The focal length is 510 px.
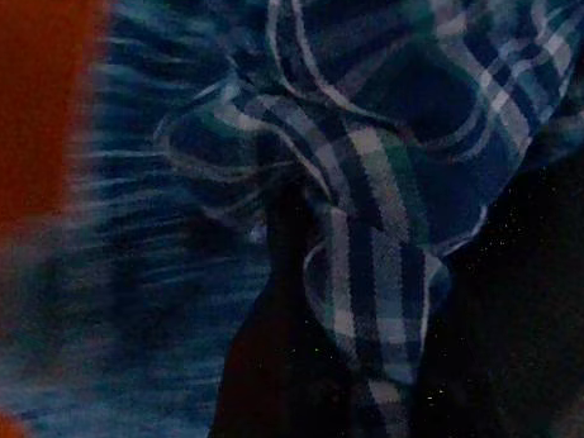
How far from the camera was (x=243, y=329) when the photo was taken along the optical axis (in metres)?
0.06

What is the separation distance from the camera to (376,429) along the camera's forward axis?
6.0cm

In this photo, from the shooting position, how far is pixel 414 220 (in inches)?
2.40

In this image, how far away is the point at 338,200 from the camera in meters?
0.06

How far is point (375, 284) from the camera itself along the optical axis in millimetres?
60

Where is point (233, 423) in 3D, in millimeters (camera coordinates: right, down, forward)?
(-7, 24, 59)

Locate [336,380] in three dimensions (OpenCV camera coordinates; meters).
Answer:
(0.005, 0.019, 0.059)

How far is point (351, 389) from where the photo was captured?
0.06 metres

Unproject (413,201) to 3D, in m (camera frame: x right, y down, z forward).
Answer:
(0.015, -0.002, 0.061)

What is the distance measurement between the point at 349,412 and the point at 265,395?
10 millimetres

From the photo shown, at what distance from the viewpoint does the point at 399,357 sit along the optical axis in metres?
0.06

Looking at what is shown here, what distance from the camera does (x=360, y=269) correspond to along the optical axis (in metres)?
0.06

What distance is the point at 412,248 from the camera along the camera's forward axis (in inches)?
2.36

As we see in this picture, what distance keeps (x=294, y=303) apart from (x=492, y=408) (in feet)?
0.08
